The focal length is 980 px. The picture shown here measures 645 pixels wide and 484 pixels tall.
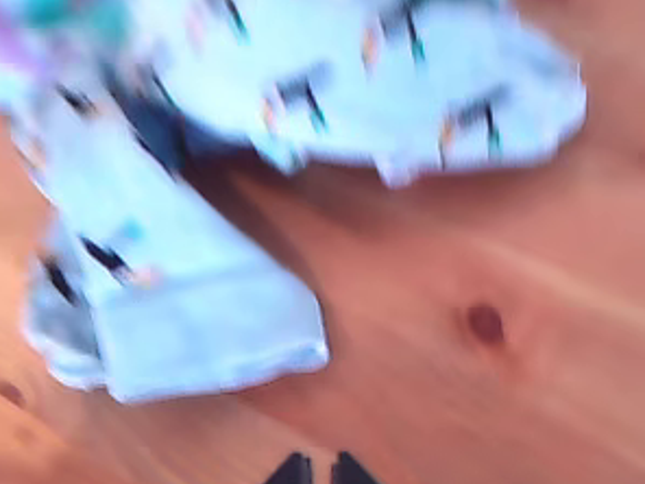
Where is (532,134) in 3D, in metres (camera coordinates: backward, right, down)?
(-0.324, 0.068, -0.035)

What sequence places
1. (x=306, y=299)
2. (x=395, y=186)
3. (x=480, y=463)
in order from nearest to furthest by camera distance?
(x=480, y=463)
(x=306, y=299)
(x=395, y=186)

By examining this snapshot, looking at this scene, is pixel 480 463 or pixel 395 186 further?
pixel 395 186

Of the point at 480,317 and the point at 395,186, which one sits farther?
the point at 395,186

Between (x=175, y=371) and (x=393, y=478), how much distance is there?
7.9cm

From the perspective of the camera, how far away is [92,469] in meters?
0.342

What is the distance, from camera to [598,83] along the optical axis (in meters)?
0.360

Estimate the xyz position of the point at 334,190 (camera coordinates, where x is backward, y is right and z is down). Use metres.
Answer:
(-0.369, 0.004, -0.019)

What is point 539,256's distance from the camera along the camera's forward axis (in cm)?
33.5

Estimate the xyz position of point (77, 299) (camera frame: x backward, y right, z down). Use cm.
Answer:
(-35.9, -9.0, 2.1)

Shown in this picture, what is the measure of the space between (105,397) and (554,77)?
0.192 m

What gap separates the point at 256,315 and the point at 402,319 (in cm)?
5.0

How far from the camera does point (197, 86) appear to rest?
0.347 meters

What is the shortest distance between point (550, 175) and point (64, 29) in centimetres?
20.6

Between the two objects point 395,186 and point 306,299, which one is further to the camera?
point 395,186

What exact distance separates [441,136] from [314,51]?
0.165ft

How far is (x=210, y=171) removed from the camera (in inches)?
15.25

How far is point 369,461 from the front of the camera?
31.8 cm

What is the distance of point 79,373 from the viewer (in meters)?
0.345

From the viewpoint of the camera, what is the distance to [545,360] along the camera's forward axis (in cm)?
31.8

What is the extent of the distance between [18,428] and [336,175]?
0.491 ft

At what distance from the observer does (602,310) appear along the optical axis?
0.321 metres

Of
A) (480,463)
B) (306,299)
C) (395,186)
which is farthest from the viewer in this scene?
(395,186)
